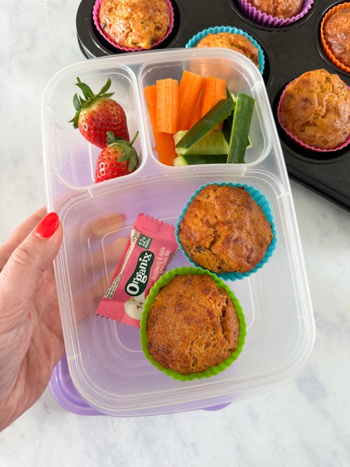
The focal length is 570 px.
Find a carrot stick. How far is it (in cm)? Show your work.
Location: (159, 138)
Opposite edges: (147, 86), (169, 165)
Span in pixels = √((169 - 147)² + (165 - 86)²) = 82 px
Real span ≈ 5.9 cm
Depth = focal length × real span / span in pixels = 570 × 5.9 / 82 = 41.0 cm
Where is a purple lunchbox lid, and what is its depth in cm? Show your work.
Location: (74, 397)
Opposite edges: (49, 384), (227, 404)
Span in pixels = √((227 - 49)² + (404 - 384)²) = 179 px
Real span ≈ 12.8 cm
Depth = focal length × real span / span in pixels = 570 × 12.8 / 179 = 40.8 cm
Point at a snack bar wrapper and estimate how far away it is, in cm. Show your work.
Location: (139, 270)
Opposite edges: (115, 319), (161, 221)
Span in pixels = √((161 - 115)² + (319 - 221)²) = 108 px
Real span ≈ 7.6 cm
Depth = focal length × real span / span in pixels = 570 × 7.6 / 108 = 40.1 cm
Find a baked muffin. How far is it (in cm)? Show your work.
Location: (192, 324)
Opposite edges: (180, 374), (204, 274)
Span in pixels = √((204 - 180)² + (374 - 274)²) = 103 px
Real span ≈ 6.5 cm
Depth = focal length × real span / span in pixels = 570 × 6.5 / 103 = 36.0 cm
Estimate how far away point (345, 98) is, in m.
0.421
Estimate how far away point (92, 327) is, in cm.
40.2
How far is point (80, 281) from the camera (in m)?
0.400
